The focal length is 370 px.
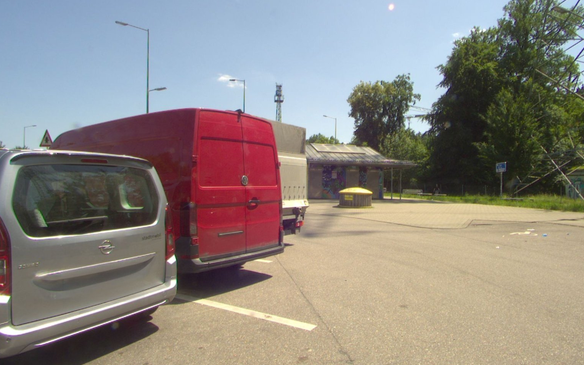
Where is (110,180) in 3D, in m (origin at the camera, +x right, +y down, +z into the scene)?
(-2.00, -0.02, 4.23)

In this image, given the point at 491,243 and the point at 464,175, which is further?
the point at 464,175

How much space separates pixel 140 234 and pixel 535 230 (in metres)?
12.7

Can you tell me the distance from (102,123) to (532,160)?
115ft

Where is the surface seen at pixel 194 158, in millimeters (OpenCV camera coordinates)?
(-1265, -305, 4946)

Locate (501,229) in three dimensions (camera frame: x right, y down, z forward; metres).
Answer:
(7.09, 1.53, 12.38)

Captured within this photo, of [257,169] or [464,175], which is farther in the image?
[464,175]

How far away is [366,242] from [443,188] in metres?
51.3

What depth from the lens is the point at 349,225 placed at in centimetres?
1361

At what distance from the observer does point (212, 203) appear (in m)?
5.12

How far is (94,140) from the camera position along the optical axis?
6665 millimetres

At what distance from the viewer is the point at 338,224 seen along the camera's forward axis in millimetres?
14000

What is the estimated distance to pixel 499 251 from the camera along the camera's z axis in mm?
8161

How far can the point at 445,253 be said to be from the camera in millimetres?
8104

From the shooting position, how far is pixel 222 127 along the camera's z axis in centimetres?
534

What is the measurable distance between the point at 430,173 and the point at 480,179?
1341 centimetres

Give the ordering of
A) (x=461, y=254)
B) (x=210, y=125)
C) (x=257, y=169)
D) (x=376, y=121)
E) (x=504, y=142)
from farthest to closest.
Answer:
(x=376, y=121), (x=504, y=142), (x=461, y=254), (x=257, y=169), (x=210, y=125)

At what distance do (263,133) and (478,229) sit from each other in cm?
959

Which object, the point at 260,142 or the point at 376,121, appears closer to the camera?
the point at 260,142

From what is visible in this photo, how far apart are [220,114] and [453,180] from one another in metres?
52.7

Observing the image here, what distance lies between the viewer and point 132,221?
3655 millimetres

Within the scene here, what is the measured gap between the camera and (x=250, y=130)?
5758 mm

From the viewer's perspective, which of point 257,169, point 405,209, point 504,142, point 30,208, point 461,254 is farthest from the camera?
point 504,142
